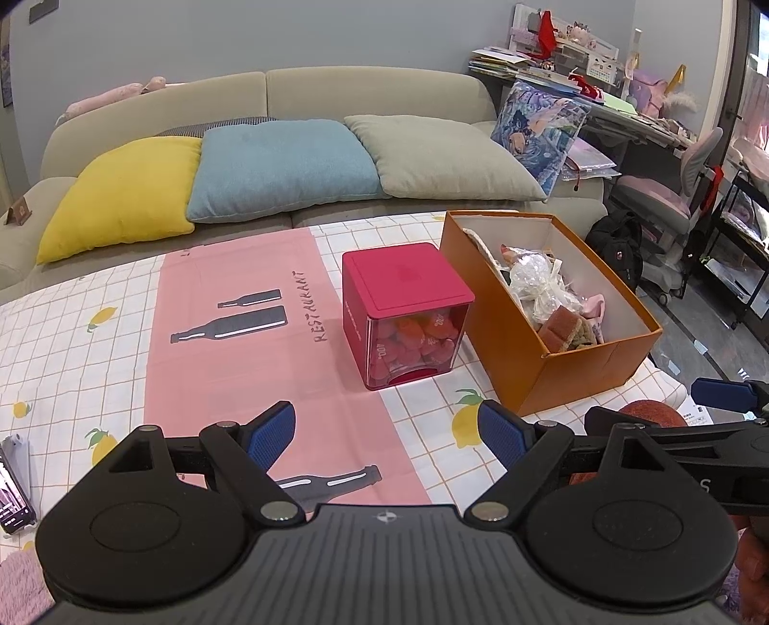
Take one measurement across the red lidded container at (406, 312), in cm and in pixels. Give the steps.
Actual size ~ 16.0 cm
Edge pixels: (398, 245), (419, 379)
Apparent size = sqrt((419 - 398)**2 + (379 - 245)**2) = 136 px
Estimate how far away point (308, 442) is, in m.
0.350
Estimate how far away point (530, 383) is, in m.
0.341
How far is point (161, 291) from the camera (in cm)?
50.1
